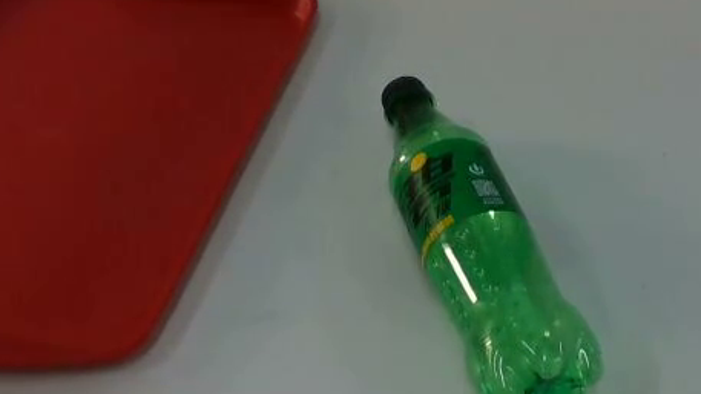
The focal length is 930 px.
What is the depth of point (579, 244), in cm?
53.6
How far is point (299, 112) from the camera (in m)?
0.61
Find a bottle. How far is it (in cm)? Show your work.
Location: (533, 348)
Opposite edges: (429, 275), (527, 226)
Size in the image = sqrt((527 - 429)^2 + (275 - 226)^2) = 110 px
True size: about 5.6 cm
Distance = focal length * true size / size in the image = 930 * 5.6 / 110 = 47.3 cm
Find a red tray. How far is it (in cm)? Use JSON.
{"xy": [137, 57], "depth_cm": 65.0}
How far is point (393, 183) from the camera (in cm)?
51.9
